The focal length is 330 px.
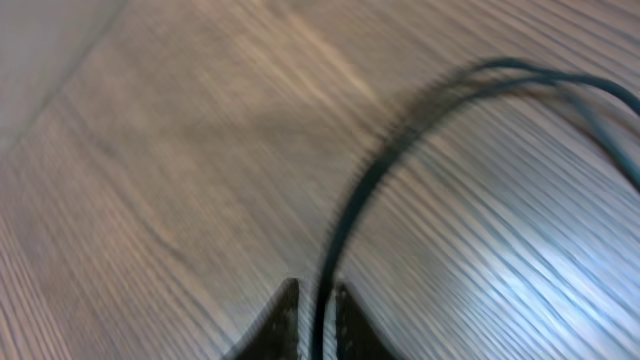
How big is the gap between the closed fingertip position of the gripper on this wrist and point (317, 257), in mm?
95

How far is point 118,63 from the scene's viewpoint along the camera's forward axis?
25.9 cm

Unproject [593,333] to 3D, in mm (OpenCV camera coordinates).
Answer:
(123, 69, 145)

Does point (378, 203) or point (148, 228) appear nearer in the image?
point (378, 203)

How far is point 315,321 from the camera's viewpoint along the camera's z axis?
7.26 inches

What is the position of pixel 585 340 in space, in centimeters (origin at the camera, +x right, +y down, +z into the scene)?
(12.0, 7.2, 14.6)

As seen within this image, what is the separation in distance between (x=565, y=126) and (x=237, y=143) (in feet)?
0.606

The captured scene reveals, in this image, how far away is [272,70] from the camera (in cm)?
21.4

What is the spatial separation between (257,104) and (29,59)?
0.196 m

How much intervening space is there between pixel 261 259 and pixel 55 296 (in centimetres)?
18.4

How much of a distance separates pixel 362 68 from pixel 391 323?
0.146 metres

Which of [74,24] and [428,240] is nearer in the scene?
[428,240]

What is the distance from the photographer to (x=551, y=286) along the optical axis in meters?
0.152

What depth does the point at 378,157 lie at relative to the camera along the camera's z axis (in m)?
0.185

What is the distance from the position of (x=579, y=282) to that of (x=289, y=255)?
14.6 centimetres

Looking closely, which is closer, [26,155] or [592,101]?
[592,101]

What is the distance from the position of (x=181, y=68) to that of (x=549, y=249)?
0.256 m

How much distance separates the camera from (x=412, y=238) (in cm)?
17.4

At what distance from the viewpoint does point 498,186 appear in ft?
0.539

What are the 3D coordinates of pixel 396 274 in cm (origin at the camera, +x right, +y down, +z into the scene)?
(4.0, 5.1, 17.5)

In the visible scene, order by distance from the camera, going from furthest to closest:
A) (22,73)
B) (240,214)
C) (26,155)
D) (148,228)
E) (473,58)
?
(26,155)
(22,73)
(148,228)
(240,214)
(473,58)

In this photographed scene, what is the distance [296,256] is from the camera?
0.634ft

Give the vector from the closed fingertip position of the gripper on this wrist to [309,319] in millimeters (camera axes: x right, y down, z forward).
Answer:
(-6, 46, 90)

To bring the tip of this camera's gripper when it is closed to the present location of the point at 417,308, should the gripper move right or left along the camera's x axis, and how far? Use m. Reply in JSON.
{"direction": "right", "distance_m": 0.051}

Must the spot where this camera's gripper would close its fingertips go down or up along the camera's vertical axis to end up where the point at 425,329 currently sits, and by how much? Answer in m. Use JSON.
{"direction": "down", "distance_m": 0.043}

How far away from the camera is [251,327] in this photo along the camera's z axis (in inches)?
7.75

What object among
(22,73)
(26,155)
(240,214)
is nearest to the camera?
(240,214)
